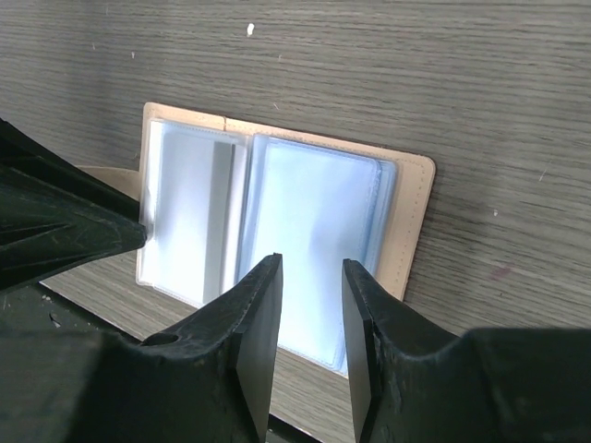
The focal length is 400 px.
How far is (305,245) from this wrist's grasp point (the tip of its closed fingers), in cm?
3.0

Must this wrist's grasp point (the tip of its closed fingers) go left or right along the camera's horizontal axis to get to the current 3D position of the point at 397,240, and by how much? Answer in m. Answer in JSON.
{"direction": "right", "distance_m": 0.037}

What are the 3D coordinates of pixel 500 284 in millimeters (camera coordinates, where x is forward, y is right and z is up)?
(146, 77, -24)

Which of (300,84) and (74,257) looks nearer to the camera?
(300,84)

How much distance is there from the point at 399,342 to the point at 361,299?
30mm

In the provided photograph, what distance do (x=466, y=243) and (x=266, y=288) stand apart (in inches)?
3.29

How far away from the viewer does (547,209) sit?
134 millimetres

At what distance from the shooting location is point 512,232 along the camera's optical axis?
0.463 ft

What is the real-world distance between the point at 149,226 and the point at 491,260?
176 mm

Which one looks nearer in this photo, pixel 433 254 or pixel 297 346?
pixel 433 254

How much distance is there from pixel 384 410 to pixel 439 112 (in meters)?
0.120

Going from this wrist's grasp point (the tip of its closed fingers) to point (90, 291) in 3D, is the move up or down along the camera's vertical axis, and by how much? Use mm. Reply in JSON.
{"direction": "down", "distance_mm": 30}

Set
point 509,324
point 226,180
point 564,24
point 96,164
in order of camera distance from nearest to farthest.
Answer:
point 564,24
point 509,324
point 226,180
point 96,164

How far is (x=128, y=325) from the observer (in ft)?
0.865

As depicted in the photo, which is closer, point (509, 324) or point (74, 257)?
point (509, 324)

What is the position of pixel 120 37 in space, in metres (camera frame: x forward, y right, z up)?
(0.228, -0.098, 0.104)

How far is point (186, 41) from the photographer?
0.672 feet

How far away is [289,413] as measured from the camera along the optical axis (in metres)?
0.207

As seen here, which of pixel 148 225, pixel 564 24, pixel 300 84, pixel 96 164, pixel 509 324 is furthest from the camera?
pixel 96 164

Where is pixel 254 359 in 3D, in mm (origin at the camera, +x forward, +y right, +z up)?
(93, -9, -32)

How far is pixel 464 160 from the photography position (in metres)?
0.146

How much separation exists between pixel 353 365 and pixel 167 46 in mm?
188

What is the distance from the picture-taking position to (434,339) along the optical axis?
0.073 m

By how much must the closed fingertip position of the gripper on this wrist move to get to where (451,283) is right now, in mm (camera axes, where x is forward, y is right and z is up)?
(5, 57, -7)

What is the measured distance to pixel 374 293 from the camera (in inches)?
4.10

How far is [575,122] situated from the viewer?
4.99 inches
